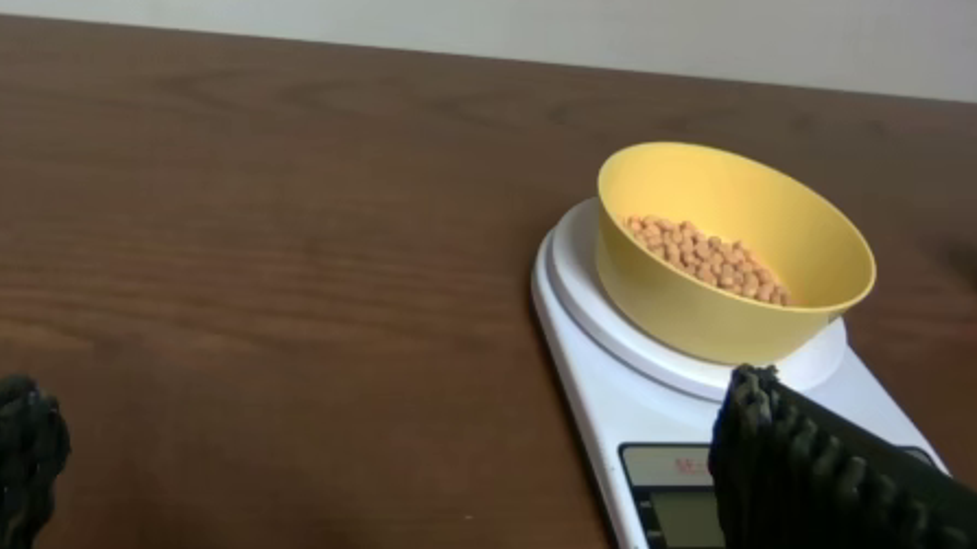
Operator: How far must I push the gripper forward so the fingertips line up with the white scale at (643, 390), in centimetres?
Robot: 15.6 centimetres.
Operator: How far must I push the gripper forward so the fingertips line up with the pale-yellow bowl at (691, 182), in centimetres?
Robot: 25.5 centimetres.
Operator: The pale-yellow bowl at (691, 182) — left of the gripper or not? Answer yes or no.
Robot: No.
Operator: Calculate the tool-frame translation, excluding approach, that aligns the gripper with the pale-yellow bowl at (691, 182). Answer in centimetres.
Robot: Right by 15.2 centimetres, down by 9.4 centimetres.
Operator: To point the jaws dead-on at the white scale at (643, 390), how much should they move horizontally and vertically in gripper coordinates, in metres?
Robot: Right by 0.104 metres, down by 0.142 metres.
